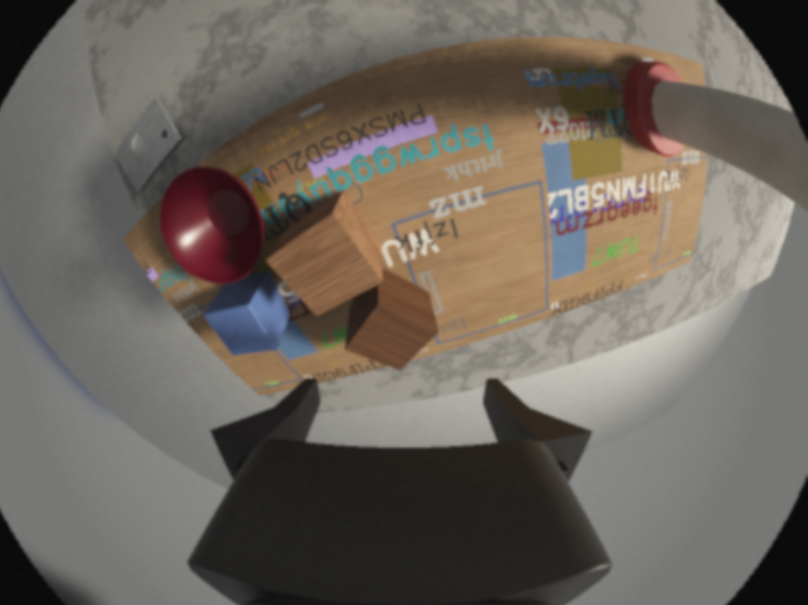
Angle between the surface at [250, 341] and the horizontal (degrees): 0
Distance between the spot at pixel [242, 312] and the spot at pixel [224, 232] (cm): 7.1
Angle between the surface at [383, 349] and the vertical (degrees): 90
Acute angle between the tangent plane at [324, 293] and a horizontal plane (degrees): 0
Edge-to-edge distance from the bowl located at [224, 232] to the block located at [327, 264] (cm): 0.8
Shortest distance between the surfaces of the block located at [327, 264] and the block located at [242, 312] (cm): 4.1
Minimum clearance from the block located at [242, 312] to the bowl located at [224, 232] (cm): 1.4
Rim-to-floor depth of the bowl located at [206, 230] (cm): 3.3
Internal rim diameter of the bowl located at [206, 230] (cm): 8.8
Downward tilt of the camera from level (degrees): 52
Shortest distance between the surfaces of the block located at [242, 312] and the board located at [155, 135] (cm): 12.2
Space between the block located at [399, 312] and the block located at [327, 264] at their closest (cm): 1.4
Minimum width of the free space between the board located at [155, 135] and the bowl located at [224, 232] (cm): 3.6
